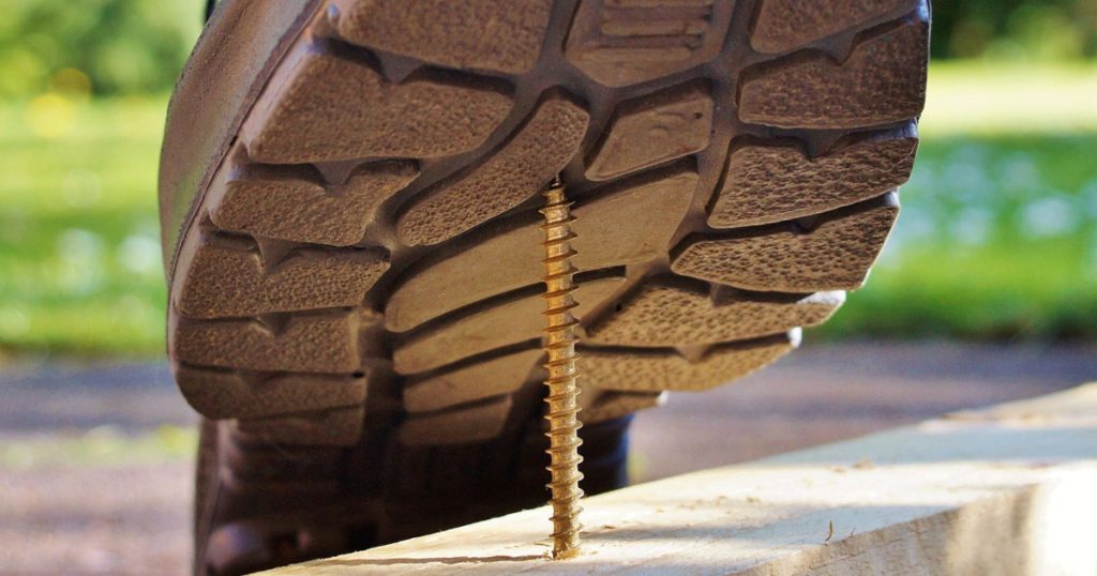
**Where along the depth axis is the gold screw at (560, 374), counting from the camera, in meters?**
0.295 m.

